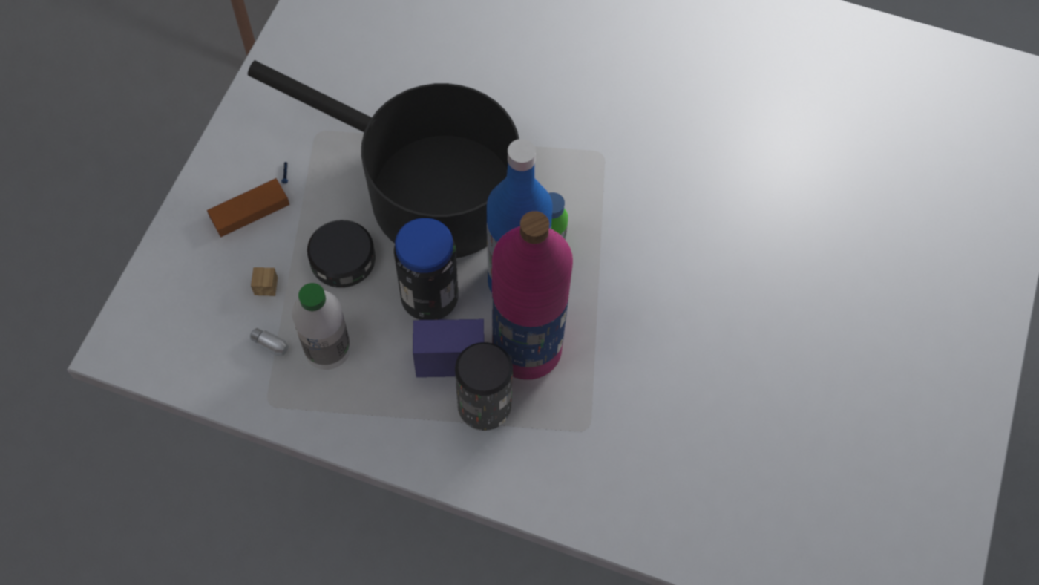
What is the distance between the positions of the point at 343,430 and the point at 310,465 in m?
0.98

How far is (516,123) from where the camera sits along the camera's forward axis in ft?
5.49

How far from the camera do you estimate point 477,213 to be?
1.49 metres

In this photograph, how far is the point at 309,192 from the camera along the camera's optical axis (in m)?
1.61

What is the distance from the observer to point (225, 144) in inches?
64.85

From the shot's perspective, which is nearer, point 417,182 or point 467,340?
point 467,340

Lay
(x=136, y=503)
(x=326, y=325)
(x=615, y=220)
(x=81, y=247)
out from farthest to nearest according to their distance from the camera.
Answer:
(x=81, y=247)
(x=136, y=503)
(x=615, y=220)
(x=326, y=325)

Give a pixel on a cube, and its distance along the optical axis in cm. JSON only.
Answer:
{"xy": [264, 281], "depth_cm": 152.4}

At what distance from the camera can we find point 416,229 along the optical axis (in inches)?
56.19

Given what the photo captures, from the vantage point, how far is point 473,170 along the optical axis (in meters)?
1.63

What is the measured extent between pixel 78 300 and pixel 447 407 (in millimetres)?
1375

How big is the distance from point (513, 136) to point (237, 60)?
150.2 cm

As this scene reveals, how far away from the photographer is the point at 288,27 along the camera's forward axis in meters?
1.74

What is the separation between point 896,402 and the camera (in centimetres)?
149.6

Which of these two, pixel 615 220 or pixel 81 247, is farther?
pixel 81 247

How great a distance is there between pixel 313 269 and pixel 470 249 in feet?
0.67

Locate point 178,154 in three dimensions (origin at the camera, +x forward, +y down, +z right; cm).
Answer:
(272.7, -31.1, -77.0)

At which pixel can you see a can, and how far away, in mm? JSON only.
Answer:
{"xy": [341, 253], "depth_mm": 1535}

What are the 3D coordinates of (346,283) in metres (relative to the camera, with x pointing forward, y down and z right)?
(1.539, -0.011, -0.221)
